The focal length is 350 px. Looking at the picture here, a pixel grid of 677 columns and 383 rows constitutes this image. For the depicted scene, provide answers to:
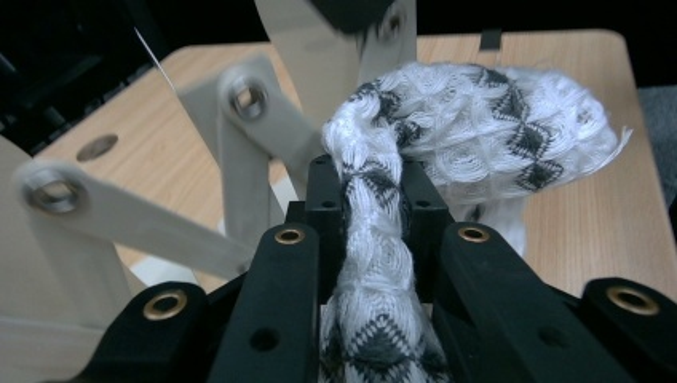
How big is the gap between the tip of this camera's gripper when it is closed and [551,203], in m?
0.167

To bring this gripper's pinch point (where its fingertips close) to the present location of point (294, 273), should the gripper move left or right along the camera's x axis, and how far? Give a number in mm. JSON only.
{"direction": "left", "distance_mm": 18}

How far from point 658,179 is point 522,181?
8.10 inches

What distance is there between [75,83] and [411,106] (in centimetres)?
174.7

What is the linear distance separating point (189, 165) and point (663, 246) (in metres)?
0.359

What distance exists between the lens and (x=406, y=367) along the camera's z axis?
61 mm

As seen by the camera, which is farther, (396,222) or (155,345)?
(396,222)

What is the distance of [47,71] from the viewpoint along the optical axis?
4.584 feet

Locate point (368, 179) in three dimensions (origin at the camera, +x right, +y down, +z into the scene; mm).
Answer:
(7, -3, 81)

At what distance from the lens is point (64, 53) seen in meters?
1.491

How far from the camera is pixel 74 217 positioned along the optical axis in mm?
82

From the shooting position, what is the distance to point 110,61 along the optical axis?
58.64 inches

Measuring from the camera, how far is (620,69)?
11.89 inches

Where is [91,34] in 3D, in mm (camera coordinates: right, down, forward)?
(-1017, -651, 1421)

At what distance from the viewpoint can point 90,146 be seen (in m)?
0.409

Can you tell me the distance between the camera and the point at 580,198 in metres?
0.219

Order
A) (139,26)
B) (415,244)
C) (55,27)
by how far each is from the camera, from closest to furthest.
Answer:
(415,244), (139,26), (55,27)

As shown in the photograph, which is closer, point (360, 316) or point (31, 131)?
point (360, 316)

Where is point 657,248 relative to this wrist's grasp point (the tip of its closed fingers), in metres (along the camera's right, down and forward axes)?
(0.165, 0.025, 0.076)

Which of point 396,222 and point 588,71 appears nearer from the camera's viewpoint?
point 396,222

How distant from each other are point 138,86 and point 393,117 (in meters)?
0.530

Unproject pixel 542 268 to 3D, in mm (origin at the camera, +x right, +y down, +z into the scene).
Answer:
(115, 44, 193)

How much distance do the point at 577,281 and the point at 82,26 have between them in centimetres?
182.9

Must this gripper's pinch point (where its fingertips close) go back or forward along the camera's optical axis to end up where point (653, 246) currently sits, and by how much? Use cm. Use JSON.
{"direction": "forward", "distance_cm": 7.7}

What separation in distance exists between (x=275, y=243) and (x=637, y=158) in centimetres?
27.4

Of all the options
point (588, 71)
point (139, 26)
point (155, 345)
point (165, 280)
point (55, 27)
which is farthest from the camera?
point (55, 27)

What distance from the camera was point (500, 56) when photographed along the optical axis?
354 mm
